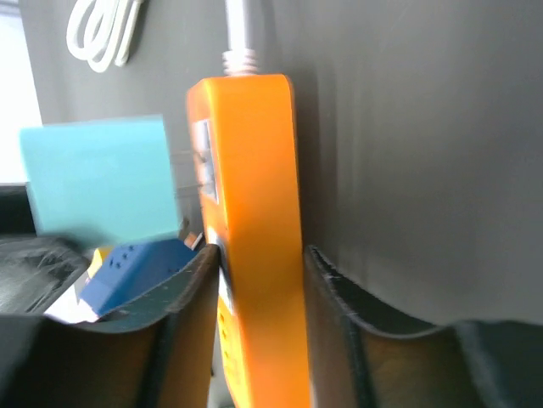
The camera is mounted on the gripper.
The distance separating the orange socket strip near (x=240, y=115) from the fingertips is 6.1 cm.
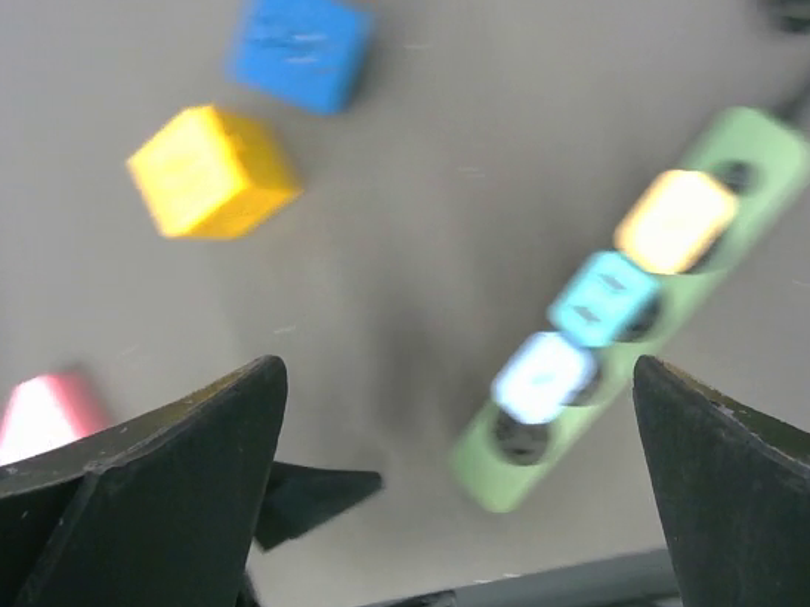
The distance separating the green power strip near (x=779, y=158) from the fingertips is 20.6 cm.
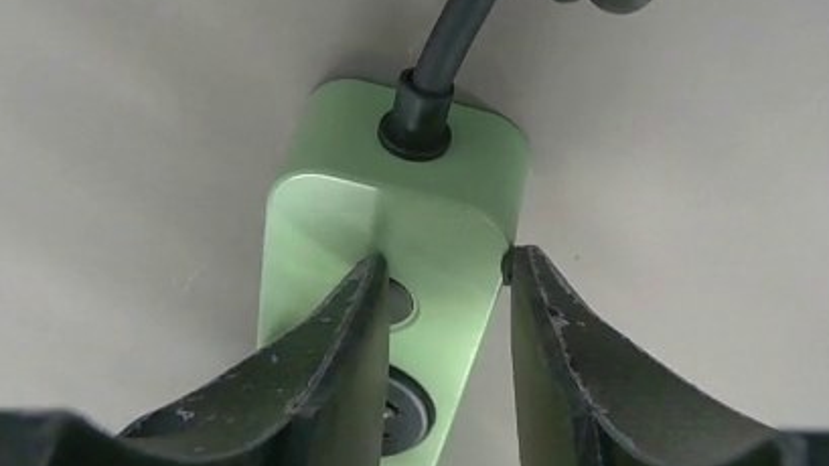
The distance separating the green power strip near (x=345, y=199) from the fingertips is 2.6 cm.
